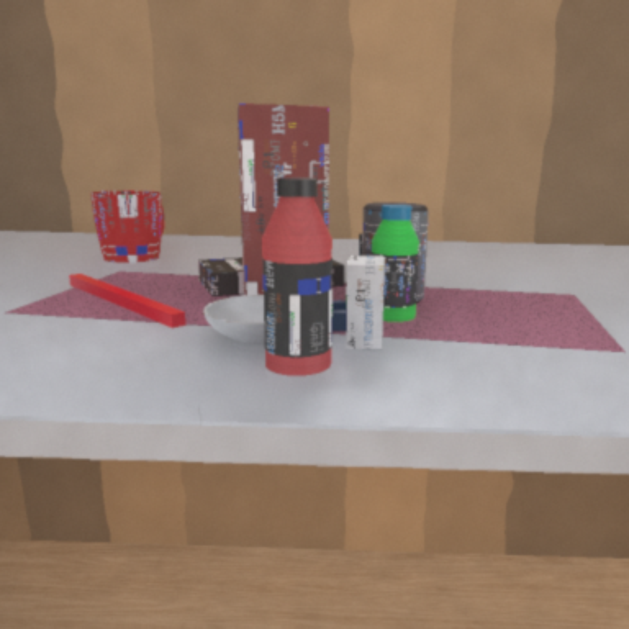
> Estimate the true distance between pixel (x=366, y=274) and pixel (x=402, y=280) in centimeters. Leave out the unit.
9.9
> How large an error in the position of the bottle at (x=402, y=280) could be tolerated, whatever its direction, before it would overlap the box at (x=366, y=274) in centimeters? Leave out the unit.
4.8
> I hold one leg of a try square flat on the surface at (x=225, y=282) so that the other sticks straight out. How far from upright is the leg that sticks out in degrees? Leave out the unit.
90
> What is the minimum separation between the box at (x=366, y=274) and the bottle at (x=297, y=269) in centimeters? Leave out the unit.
2.6
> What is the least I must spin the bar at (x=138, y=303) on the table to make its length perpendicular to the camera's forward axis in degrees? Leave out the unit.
48
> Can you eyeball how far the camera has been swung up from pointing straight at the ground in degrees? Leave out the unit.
74
